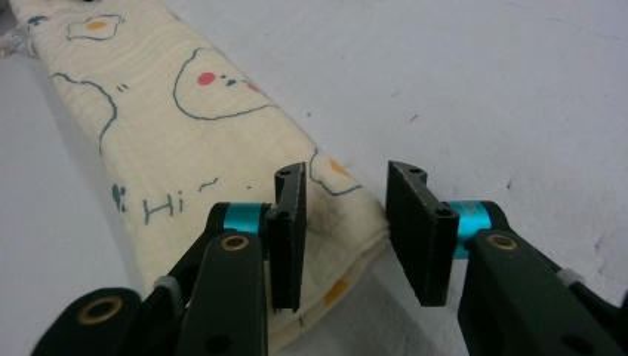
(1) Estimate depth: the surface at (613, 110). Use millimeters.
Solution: 111 millimeters
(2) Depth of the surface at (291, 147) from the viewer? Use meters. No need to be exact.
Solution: 0.12 meters
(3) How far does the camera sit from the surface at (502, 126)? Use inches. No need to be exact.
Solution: 5 inches
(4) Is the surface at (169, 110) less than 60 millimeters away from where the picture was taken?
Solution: Nope
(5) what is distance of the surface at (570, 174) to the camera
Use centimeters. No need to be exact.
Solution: 10 centimeters
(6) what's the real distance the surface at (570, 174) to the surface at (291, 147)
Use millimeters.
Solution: 93 millimeters
